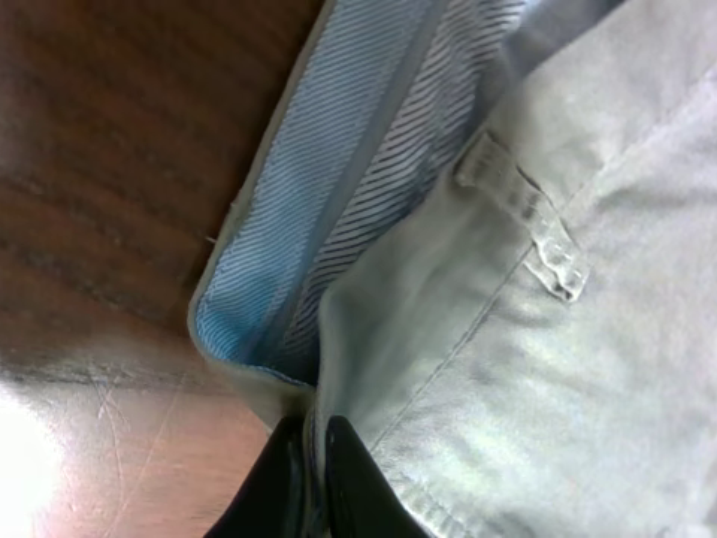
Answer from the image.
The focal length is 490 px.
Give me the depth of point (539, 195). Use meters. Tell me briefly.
The estimated depth of point (539, 195) from the camera is 0.13 meters.
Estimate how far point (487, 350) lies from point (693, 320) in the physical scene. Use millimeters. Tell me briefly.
Measured in 3D, the distance from point (693, 320) to point (487, 350) is 109 millimeters.
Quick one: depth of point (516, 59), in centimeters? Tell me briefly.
Along the camera's viewing axis, point (516, 59) is 11 centimeters out.
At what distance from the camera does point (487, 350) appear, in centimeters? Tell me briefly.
From the lens, point (487, 350) is about 14 centimeters away.
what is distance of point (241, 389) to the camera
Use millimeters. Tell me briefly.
In this image, the depth of point (241, 389) is roughly 103 millimeters.
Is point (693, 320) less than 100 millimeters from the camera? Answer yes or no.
No
